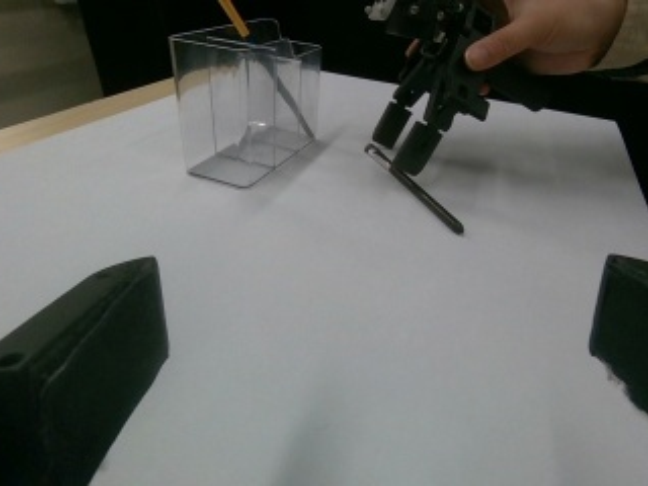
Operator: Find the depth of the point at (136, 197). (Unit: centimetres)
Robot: 32 cm
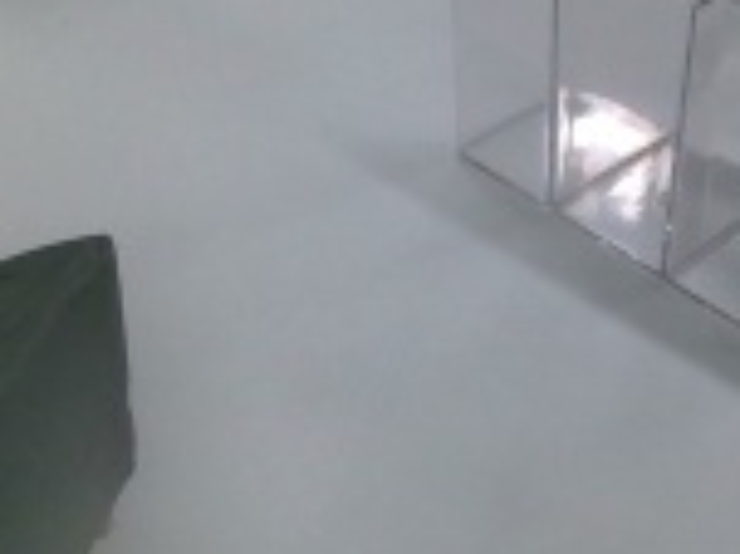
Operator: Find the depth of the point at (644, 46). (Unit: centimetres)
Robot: 24 cm
